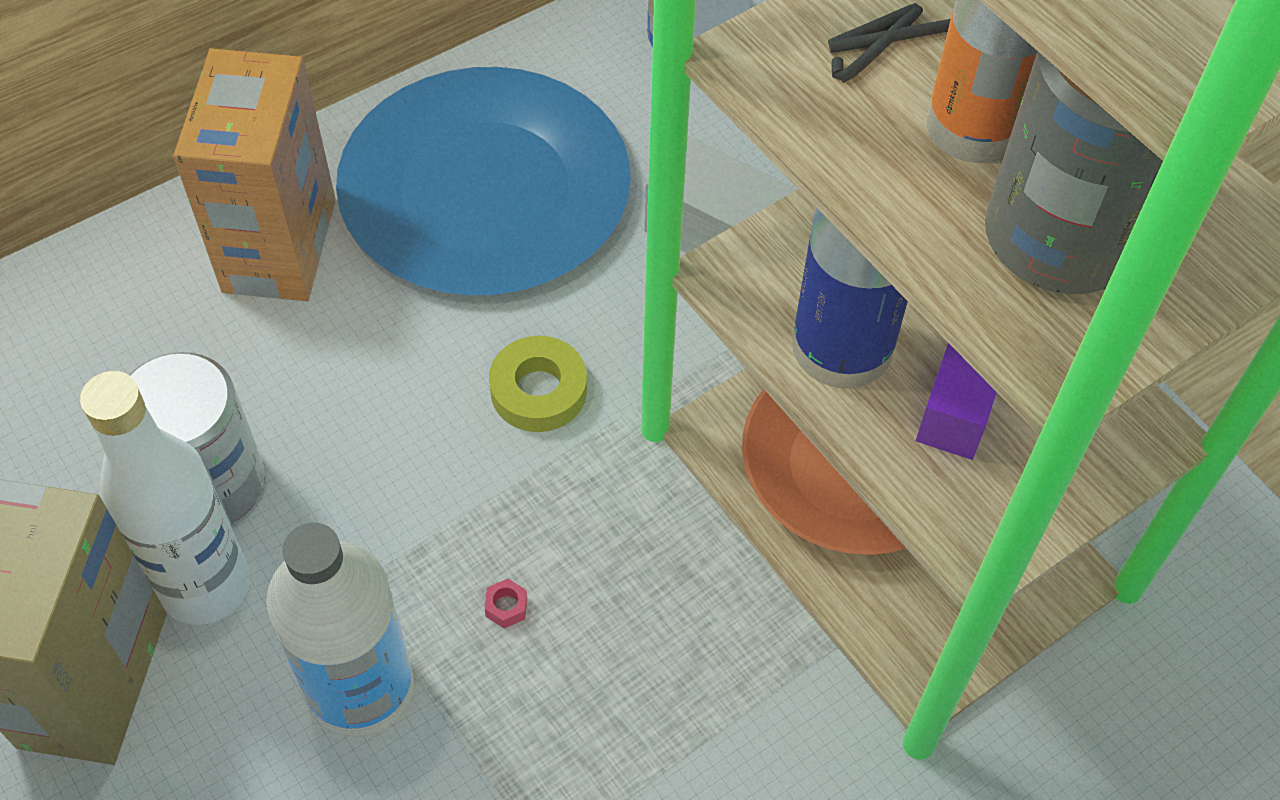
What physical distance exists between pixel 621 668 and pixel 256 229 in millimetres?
388

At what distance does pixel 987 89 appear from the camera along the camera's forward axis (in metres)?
0.716

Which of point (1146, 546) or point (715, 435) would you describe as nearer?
point (1146, 546)

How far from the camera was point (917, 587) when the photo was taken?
104.0 centimetres

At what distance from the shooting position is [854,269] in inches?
31.94

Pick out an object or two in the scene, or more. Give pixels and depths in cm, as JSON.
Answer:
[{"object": "bottle", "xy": [165, 506], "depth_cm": 90.5}, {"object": "box", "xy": [70, 624], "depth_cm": 88.0}]

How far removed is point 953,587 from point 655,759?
0.244 m

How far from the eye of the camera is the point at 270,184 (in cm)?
104.8

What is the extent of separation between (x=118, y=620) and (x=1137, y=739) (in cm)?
62.6

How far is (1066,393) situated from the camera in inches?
25.08

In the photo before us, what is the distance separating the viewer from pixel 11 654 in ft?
2.759

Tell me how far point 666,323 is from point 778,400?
11.0 cm

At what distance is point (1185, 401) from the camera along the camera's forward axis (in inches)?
79.91

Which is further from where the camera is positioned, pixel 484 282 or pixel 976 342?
pixel 484 282

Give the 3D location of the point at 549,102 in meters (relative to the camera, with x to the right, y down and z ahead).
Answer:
(-0.071, -0.232, 1.249)

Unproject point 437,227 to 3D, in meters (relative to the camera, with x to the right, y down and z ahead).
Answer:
(-0.151, -0.129, 1.193)

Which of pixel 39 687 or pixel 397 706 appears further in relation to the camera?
pixel 397 706

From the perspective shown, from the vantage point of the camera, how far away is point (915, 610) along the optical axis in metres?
1.031
